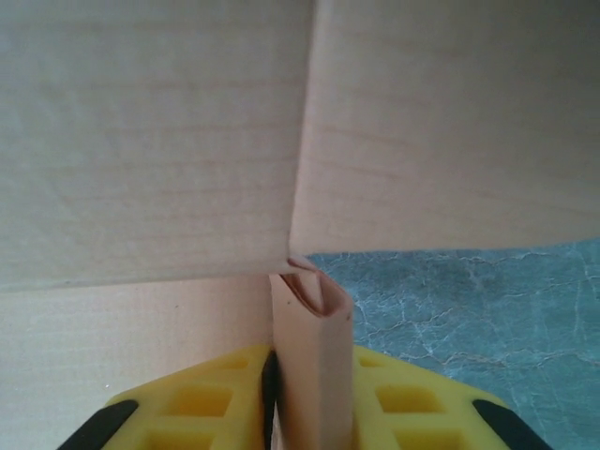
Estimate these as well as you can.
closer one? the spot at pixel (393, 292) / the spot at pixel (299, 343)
spot at pixel (299, 343)
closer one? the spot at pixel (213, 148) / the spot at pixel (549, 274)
spot at pixel (213, 148)
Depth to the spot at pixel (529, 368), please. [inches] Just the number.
7.5
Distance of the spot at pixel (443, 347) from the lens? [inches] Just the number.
8.2
